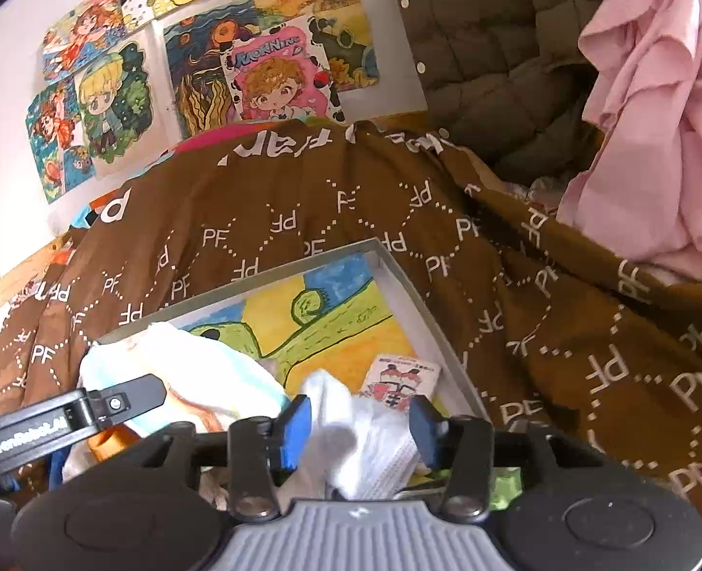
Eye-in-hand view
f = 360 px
Depth-wise, of the spot at pixel x=210, y=327 and the spot at pixel x=249, y=444, the nearer is the spot at pixel x=249, y=444.
The depth of the spot at pixel x=258, y=163 is 460 millimeters.
In the real scene, the spot at pixel x=258, y=163 and the spot at pixel x=249, y=444 are separated by 449 millimeters, point to point.
Looking through the camera, the spot at pixel x=522, y=449 is about 76 millimeters away.
The estimated depth of the spot at pixel x=457, y=206 from the camera is 387 millimeters.
The spot at pixel x=277, y=374 appears at a camera distance of 292 millimeters.
